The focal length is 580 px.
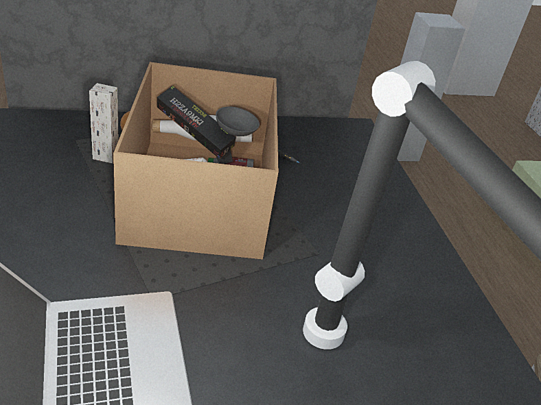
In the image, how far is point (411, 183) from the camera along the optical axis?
1.525m

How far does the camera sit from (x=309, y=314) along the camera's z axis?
1063 millimetres

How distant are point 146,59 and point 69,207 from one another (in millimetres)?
649

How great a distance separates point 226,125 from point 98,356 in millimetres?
581

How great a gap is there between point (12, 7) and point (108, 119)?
524mm

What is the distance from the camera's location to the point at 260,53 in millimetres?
1791

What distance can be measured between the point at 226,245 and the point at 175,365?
0.298 metres

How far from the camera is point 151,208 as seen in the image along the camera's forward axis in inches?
44.48

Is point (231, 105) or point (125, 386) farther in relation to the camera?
point (231, 105)

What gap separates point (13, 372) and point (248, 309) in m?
0.419

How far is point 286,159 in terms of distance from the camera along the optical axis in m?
1.526

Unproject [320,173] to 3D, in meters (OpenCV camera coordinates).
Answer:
(0.130, -0.074, 1.501)

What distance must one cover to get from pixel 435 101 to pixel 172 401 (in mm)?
591

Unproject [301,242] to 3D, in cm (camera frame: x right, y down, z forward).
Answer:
(6.8, 8.8, 126.9)

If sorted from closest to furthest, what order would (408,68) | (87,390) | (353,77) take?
1. (408,68)
2. (87,390)
3. (353,77)

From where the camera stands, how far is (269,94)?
4.650 feet

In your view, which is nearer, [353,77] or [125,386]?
[125,386]

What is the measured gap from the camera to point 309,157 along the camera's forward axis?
155.7cm

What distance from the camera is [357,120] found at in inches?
69.24

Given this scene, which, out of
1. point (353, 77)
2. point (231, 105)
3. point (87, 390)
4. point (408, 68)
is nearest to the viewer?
point (408, 68)

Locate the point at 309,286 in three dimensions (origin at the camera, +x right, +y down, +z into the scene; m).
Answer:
(0.078, 0.168, 1.170)

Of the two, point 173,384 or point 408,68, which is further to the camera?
point 173,384

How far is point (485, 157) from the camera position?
26.05 inches
